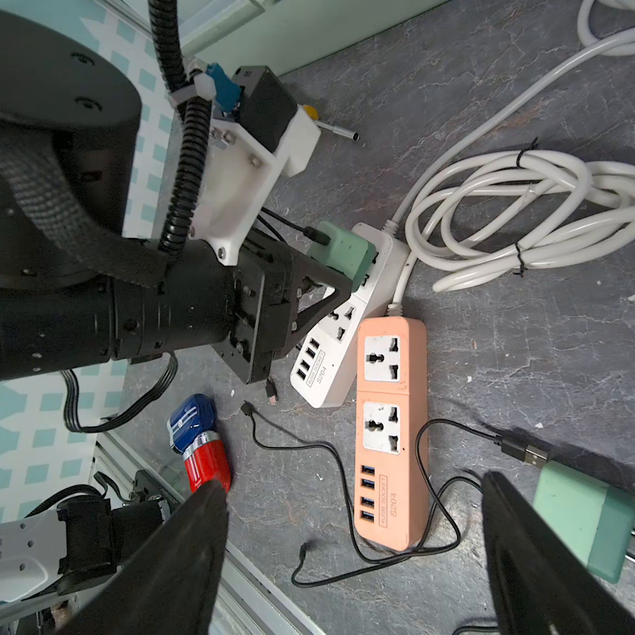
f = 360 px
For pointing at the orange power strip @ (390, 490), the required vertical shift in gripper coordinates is down.
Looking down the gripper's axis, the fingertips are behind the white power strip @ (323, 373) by 20.2 centimeters.
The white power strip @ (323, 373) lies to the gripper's left.
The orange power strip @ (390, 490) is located 18.9 centimeters from the end effector's fingertips.
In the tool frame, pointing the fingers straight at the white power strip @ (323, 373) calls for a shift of 2.5 centimeters left and 10.7 centimeters down.
